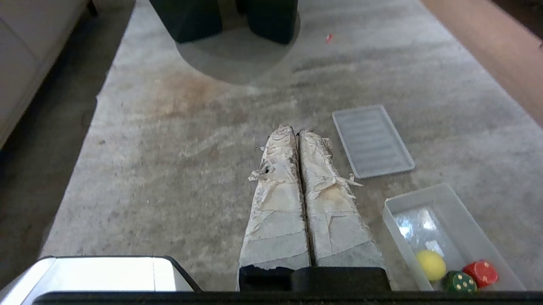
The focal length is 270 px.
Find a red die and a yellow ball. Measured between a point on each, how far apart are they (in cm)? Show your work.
Red die: at (480, 273), depth ~ 59.0 cm
Yellow ball: at (430, 264), depth ~ 60.4 cm
Gap across the image ~ 10.2 cm
Depth gap = 60.4 - 59.0 = 1.4 cm
Straight-line distance = sqrt(gap across the image**2 + depth gap**2) = sqrt(10.2**2 + 1.4**2) = 10.3 cm
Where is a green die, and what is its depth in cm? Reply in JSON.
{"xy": [460, 282], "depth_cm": 58.3}
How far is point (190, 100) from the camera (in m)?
1.070
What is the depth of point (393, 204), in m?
0.722
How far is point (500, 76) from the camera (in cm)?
101.8
